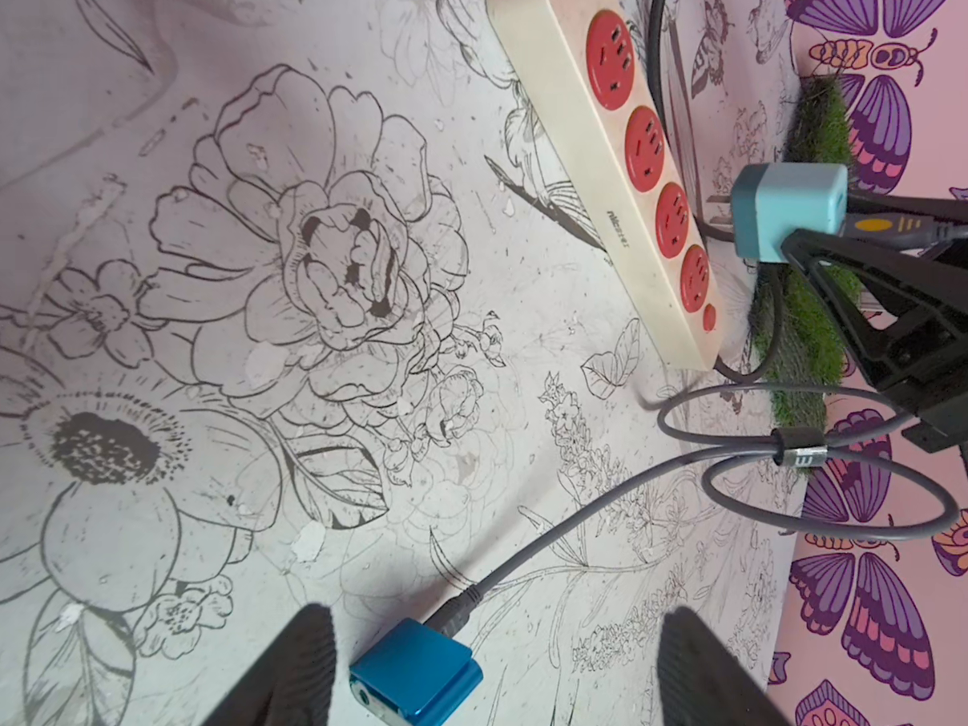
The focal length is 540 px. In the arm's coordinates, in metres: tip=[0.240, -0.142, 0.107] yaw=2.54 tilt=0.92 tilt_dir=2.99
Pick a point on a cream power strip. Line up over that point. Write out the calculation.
Cream power strip: pixel (552, 8)
Spot straight below the gripper: (248, 491)
Gap right in the image ≈ 0.106 m
Gap up in the image ≈ 0.150 m
Image right, in the arm's axes = (cos(yaw), sin(yaw)) = (cos(2.54), sin(2.54)) = (-0.824, 0.566)
Image up, in the arm's axes = (-sin(yaw), cos(yaw)) = (-0.566, -0.824)
Move = gap right × image right + gap up × image up = 0.106 × (-0.824, 0.566) + 0.150 × (-0.566, -0.824) = (-0.172, -0.064) m
Goal = tip + move = (0.240, -0.142) + (-0.172, -0.064) = (0.068, -0.206) m
Length of the move = √((-0.172)² + (-0.064)²) = 0.184 m
Lined up before moving (within 0.02 m)? 0.184 ≥ 0.02, so no
